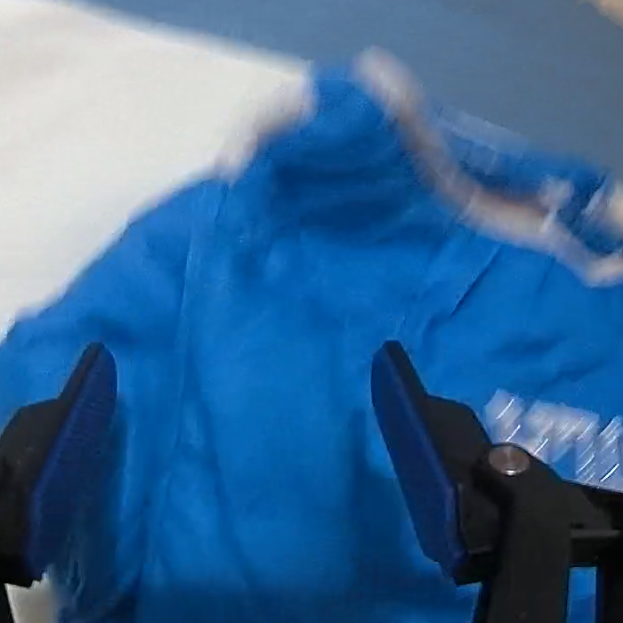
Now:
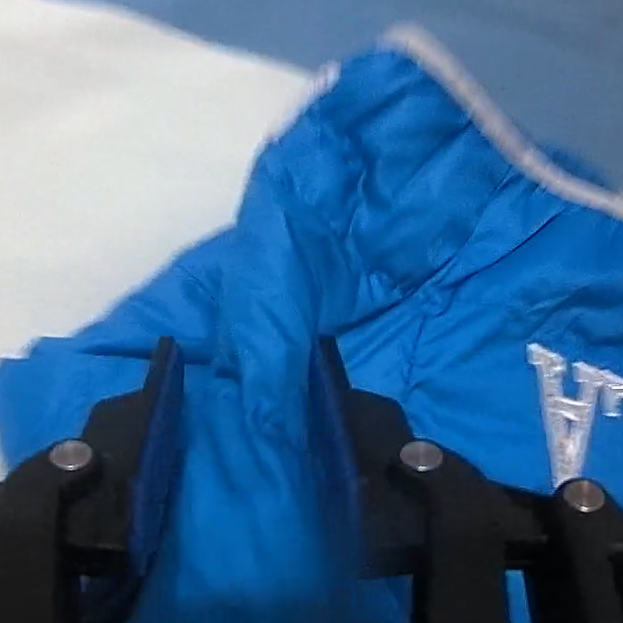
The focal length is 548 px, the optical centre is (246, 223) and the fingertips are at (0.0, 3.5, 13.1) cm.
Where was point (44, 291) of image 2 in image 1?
[21, 263]
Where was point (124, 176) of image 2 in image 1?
[81, 152]
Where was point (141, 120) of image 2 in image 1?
[91, 99]
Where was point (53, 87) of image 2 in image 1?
[5, 71]
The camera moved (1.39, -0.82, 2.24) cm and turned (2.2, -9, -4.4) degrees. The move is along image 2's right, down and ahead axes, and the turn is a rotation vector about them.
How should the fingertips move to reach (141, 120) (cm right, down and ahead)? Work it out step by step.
In image 1: (91, 99)
Lens distortion: too large to triangulate
Estimated depth ≈ 21.2 cm
Right of the camera ≈ -4.2 cm
Down from the camera ≈ -4.1 cm
Offset = (right, down, depth) - fingertips = (-4.2, -4.1, 21.2) - (0.0, 3.5, 13.1) = (-4.2, -7.6, 8.1) cm
If I closed now, would that point be between the fingertips? no
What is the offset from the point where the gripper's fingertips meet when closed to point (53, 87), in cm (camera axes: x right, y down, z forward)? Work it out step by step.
In image 1: (5, 71)
Lens distortion: too large to triangulate
Estimated depth ≈ 20.7 cm
Right of the camera ≈ -7.8 cm
Down from the camera ≈ -5.5 cm
Offset = (right, down, depth) - fingertips = (-7.8, -5.5, 20.7) - (0.0, 3.5, 13.1) = (-7.8, -9.0, 7.6) cm
If I closed now, would that point be between the fingertips? no
